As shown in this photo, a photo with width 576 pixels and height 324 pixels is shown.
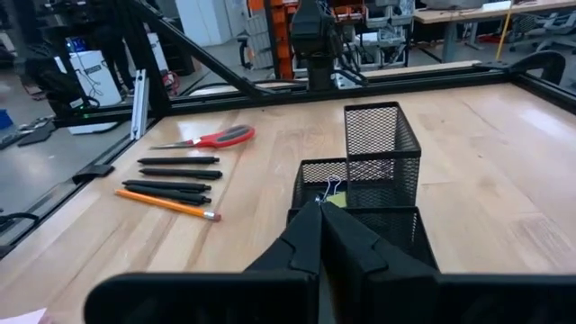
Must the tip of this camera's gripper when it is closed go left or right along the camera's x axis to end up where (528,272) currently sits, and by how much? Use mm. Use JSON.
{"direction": "right", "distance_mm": 177}

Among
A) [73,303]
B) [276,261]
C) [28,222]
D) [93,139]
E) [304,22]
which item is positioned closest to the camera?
[276,261]

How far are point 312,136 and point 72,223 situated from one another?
0.349m

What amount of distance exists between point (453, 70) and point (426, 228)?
0.463 meters

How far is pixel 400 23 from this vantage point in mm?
1843

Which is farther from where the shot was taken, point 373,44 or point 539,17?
point 539,17

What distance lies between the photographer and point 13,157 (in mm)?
2755

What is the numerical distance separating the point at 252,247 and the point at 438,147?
0.932ft

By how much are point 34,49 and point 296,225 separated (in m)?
0.781

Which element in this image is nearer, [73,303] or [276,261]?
[276,261]

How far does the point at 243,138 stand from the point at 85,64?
2.911 m

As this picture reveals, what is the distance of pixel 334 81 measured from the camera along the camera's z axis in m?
0.611

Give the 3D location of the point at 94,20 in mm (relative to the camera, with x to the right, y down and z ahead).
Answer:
(-1789, -1311, 2654)

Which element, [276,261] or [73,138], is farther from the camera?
[73,138]

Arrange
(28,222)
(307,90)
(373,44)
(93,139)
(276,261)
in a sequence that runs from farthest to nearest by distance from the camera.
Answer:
(93,139) → (373,44) → (307,90) → (28,222) → (276,261)

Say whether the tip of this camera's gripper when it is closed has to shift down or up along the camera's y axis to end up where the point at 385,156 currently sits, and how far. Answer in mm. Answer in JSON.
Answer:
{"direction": "up", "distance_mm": 24}

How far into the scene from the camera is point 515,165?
34.2 centimetres

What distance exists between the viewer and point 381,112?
293 millimetres

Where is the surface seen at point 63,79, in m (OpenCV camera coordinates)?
(-0.509, -0.188, 0.652)

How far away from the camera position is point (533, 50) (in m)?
3.155

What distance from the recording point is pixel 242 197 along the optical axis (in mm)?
359

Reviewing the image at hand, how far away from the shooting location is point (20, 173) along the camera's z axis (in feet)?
8.078

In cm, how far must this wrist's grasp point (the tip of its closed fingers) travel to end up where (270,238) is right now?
19.6

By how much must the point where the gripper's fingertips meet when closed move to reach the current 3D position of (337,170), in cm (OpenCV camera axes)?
(4.5, -1.0, 23.0)

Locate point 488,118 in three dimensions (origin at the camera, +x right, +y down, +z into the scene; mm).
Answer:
(308, -69, 449)

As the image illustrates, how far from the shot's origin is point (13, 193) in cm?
214.9

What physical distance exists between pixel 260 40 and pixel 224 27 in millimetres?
2393
